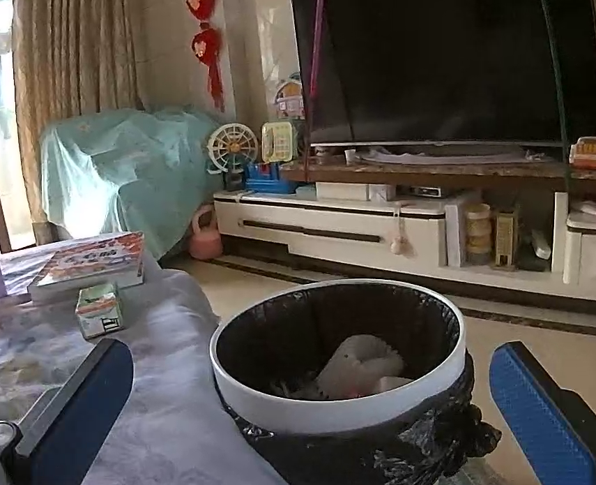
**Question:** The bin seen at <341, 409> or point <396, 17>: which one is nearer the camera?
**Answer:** The bin seen at <341, 409>

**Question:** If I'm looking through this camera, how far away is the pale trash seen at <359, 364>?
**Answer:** About 0.36 metres

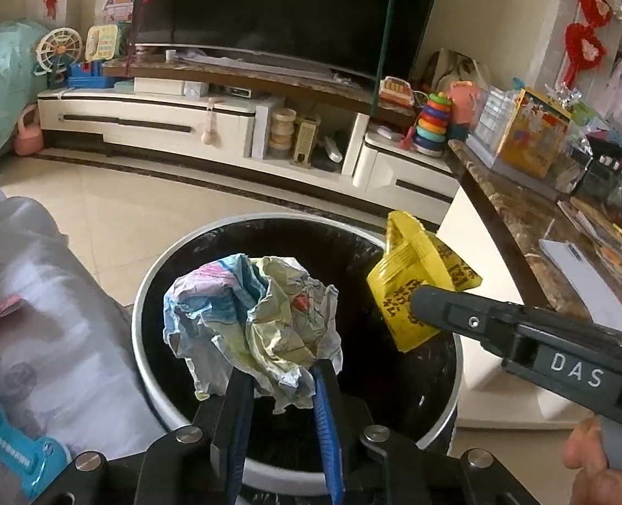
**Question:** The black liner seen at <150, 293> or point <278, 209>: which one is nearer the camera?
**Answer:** The black liner seen at <150, 293>

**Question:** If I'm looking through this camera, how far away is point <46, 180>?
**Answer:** About 1.06 metres

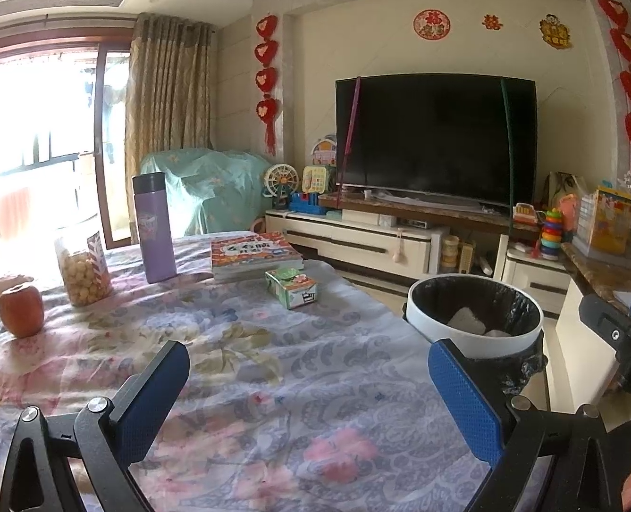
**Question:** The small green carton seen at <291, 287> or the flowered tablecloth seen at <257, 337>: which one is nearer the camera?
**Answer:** The flowered tablecloth

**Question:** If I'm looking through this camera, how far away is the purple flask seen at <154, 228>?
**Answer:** About 0.44 metres

